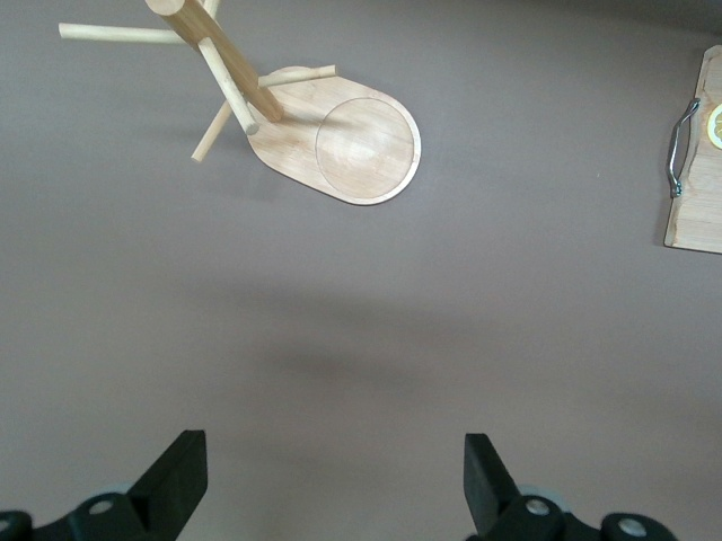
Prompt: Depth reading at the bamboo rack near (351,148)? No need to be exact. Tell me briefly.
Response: Approximately 532 millimetres.

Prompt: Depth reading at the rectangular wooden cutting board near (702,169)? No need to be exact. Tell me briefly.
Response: Approximately 518 millimetres.

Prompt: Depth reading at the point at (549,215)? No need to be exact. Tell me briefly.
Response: Approximately 543 millimetres.

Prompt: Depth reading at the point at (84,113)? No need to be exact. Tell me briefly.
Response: Approximately 535 millimetres.

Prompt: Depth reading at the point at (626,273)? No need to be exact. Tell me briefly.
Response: Approximately 552 millimetres.

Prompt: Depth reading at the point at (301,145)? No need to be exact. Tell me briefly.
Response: Approximately 534 millimetres.

